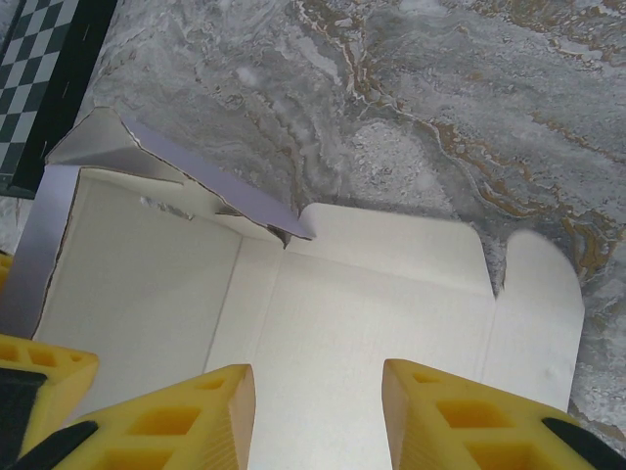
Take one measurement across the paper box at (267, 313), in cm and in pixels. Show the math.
Real size ≈ 26.5 cm
Edge pixels: (21, 242), (566, 401)
Apparent size = √((566 − 21)² + (401 − 242)²) = 568 px
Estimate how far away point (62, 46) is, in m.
0.457
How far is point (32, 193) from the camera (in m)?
0.452
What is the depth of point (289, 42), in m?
0.330
